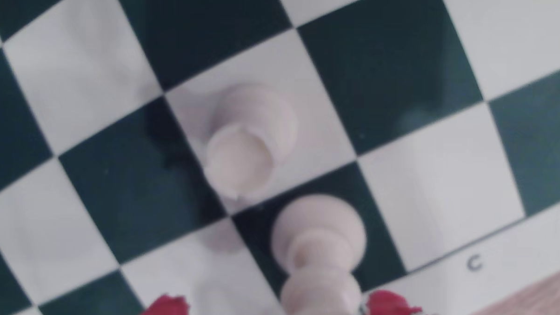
The scene depth at the spot at (497, 46) is 13.3 centimetres.
The estimated distance from the spot at (63, 203) to the spot at (176, 273) is 3.8 centimetres.
The spot at (176, 273) sits 15.3 centimetres from the camera.
The spot at (500, 200) lies at roughly 14.4 centimetres from the camera.
Of the spot at (266, 129) and the spot at (63, 203), the camera is farther from the spot at (63, 203).
